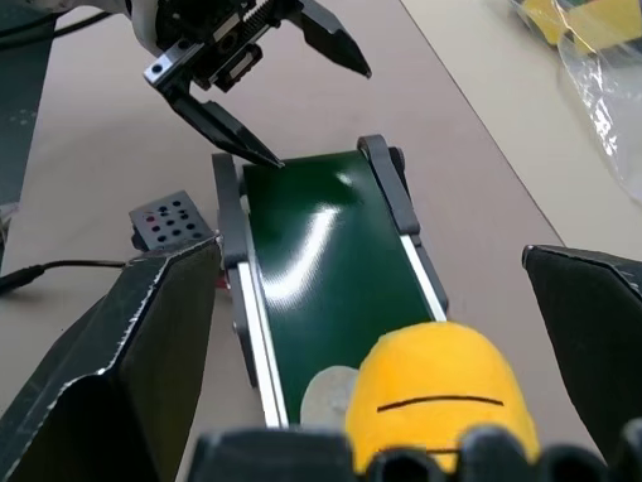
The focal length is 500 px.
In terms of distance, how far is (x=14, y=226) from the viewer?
1.163 feet

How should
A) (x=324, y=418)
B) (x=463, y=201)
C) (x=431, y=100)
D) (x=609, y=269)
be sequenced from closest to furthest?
(x=609, y=269), (x=324, y=418), (x=463, y=201), (x=431, y=100)

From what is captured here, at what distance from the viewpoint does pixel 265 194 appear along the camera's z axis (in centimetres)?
31.1

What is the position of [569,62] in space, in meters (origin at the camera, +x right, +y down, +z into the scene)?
(0.249, -0.179, 0.481)

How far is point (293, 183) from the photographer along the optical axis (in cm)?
31.8

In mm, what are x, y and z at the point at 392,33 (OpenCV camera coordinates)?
(80, -230, 541)

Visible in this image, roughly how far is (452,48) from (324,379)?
0.422 meters

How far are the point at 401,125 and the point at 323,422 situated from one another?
30.1cm

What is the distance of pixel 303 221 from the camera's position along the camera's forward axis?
0.989ft

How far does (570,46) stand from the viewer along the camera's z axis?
0.488 meters

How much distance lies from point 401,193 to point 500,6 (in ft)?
1.262

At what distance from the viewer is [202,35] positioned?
0.271m

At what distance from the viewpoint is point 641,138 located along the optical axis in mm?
448

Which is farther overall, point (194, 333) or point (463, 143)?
point (463, 143)

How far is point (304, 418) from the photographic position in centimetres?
22.6

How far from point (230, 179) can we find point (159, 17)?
10.1 centimetres

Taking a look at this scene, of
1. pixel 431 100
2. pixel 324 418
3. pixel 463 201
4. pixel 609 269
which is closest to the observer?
pixel 609 269

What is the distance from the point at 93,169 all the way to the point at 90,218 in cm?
5.2

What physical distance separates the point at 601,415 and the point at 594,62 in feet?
1.675

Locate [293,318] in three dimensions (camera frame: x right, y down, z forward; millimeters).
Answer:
(-14, 40, 261)

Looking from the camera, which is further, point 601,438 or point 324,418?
point 324,418

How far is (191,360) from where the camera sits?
0.082m
